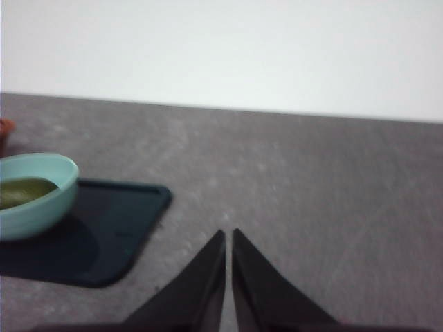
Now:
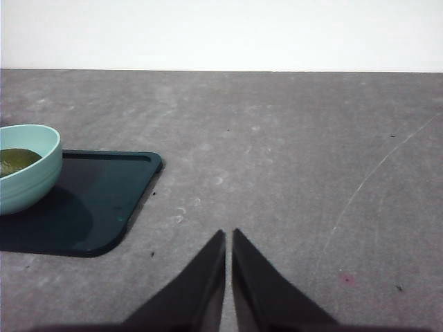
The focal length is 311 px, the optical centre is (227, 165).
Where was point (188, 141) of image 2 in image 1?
[196, 176]
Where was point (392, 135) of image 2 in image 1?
[394, 181]
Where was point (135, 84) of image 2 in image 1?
[148, 117]
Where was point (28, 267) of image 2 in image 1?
[35, 295]
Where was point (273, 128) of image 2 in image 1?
[279, 168]
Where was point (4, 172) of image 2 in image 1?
[21, 199]
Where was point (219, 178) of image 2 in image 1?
[225, 214]
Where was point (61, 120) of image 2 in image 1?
[76, 148]
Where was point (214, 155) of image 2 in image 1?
[221, 191]
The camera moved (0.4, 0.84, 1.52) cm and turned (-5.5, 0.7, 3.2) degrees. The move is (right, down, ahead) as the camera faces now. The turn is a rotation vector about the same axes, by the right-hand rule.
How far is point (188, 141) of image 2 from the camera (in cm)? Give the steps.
In image 1: (196, 176)
Lens distortion: small
Without the rotation = (196, 176) rotated by (5.5, -0.7, -3.2) degrees = (192, 148)
Parallax in y = 148 − 141 = 7 px, too small to triangulate
Estimated depth ≈ 43.5 cm
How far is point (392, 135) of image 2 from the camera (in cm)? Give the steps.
In image 1: (394, 181)
Lens distortion: small
Without the rotation = (394, 181) rotated by (5.5, -0.7, -3.2) degrees = (389, 142)
Parallax in y = 142 − 135 = 7 px, too small to triangulate
Estimated depth ≈ 42.5 cm
